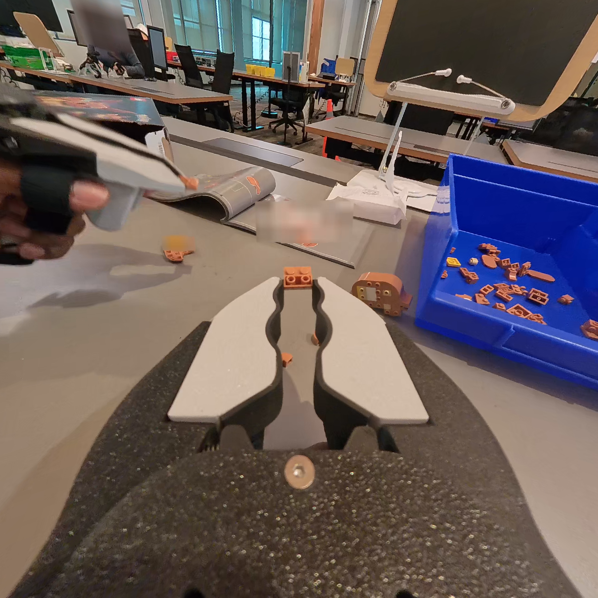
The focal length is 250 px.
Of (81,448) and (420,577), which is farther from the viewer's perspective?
(81,448)

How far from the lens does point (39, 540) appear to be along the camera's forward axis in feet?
0.390

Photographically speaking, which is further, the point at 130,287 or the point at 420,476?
the point at 130,287

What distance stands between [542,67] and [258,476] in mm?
639

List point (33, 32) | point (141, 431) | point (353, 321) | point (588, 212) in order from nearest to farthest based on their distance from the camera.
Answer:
point (141, 431), point (353, 321), point (588, 212), point (33, 32)

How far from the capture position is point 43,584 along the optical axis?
0.039m

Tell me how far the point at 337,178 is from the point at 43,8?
6332 millimetres

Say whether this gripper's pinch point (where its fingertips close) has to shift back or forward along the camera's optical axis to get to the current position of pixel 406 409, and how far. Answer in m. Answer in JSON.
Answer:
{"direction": "back", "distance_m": 0.078}

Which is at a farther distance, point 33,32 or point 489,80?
point 33,32

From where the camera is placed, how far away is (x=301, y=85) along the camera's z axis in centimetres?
347.7

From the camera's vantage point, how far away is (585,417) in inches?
7.70

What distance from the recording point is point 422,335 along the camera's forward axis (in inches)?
9.46

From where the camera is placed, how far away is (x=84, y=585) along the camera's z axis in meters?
0.037

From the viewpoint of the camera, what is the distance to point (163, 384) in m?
0.071

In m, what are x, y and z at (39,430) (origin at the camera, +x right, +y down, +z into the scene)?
(-0.157, 0.079, 0.151)

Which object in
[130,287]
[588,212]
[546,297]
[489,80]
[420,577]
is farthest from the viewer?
[489,80]

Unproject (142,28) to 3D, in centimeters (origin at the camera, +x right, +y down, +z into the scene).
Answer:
(-180.9, -312.3, 290.0)

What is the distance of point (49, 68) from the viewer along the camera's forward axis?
8.005 ft

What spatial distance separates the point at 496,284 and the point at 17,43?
440.0 centimetres

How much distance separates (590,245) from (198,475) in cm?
49.1

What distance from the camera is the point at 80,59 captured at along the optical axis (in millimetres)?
2958

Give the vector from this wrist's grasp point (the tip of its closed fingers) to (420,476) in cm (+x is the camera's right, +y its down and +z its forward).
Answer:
(2.4, 4.5, -9.5)

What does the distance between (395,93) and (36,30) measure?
11.809 ft

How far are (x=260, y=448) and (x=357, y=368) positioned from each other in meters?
0.116

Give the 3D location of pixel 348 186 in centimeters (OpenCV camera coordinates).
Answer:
(9.3, -21.5, 47.7)

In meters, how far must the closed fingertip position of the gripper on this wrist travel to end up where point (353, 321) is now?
0.056

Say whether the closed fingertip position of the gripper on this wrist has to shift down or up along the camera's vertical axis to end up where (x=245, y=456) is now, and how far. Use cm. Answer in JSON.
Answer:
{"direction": "down", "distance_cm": 4.2}
